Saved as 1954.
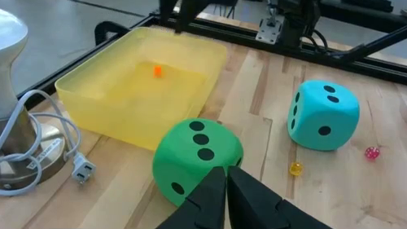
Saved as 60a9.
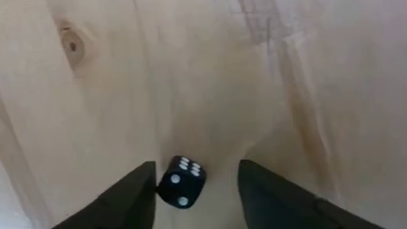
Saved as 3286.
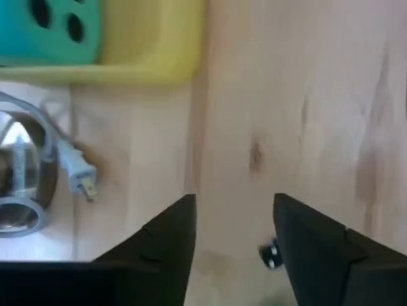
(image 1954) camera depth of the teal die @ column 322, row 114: 36 centimetres.
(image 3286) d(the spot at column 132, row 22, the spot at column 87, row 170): 11 centimetres.
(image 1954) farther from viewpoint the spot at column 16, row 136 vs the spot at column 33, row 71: The spot at column 33, row 71.
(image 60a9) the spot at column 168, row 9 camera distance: 9 centimetres.
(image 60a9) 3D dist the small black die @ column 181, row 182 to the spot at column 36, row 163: 6 centimetres.
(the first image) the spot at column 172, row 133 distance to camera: 27 centimetres.
